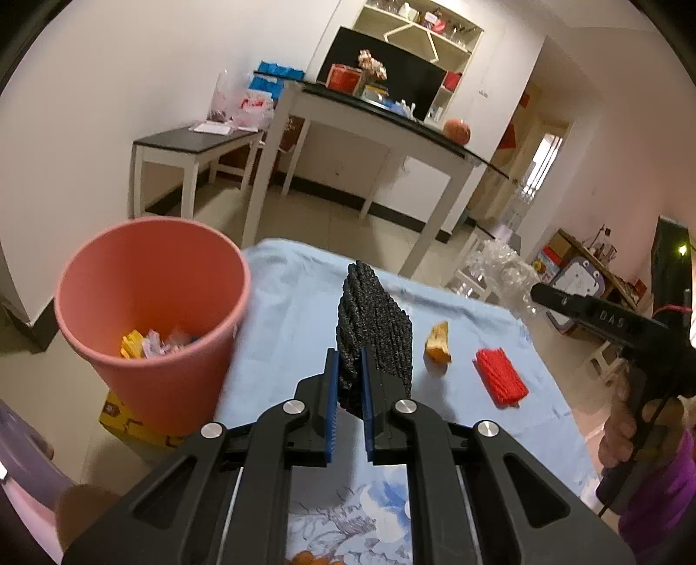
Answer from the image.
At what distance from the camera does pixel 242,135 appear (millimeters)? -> Approximately 1039 millimeters
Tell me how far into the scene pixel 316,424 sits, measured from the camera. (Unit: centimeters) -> Approximately 7.3 centimeters
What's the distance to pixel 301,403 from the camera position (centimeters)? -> Approximately 7.8 centimeters
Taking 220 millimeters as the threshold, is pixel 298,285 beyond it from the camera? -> Yes
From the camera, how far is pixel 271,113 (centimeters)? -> Approximately 125.8 centimeters
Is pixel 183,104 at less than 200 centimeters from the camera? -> Yes
